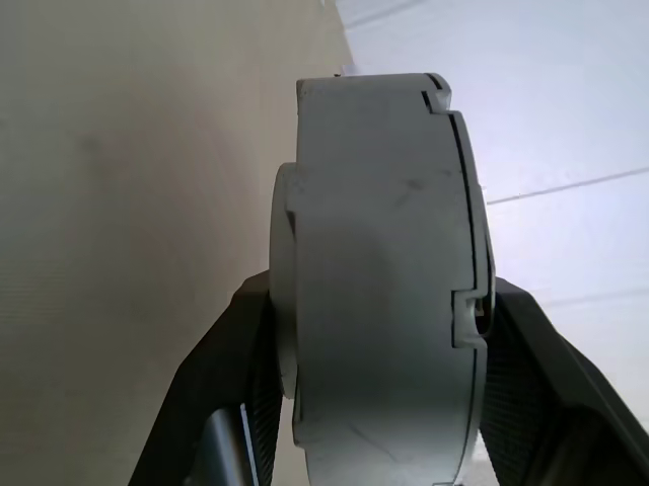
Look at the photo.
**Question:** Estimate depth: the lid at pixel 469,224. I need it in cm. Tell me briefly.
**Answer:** Maybe 6.7 centimeters.

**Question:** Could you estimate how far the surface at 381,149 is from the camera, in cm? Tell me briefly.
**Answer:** The depth is 7.5 centimeters.

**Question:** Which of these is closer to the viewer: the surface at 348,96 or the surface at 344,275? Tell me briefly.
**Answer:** The surface at 344,275 is closest.

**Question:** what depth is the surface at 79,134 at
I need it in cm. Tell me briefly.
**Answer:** The camera is 11.8 centimeters from the surface at 79,134.

